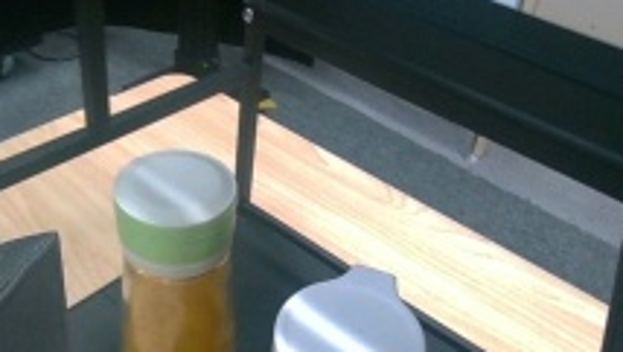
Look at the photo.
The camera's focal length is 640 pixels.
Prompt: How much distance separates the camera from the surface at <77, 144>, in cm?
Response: 34.4

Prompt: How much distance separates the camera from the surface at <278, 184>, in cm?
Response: 58.8

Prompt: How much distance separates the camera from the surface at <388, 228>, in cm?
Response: 55.4

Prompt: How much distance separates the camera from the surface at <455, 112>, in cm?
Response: 34.0

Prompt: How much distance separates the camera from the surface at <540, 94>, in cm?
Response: 30.5

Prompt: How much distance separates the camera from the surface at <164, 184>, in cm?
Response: 29.8

